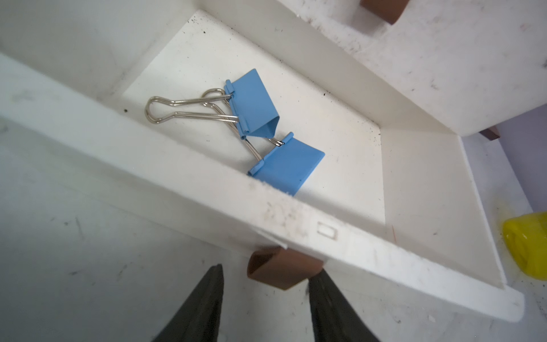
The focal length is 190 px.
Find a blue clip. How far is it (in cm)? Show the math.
Pixel: (251, 105)
Opposite edges: (241, 76), (263, 137)
Size in pixels = √((263 - 241)² + (137 - 76)²) = 65 px
True size ≈ 4.7 cm
Depth = focal length × true size / size in pixels = 190 × 4.7 / 65 = 13.7 cm
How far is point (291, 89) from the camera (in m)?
0.183
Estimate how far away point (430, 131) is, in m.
0.170
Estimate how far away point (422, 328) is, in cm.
16.5
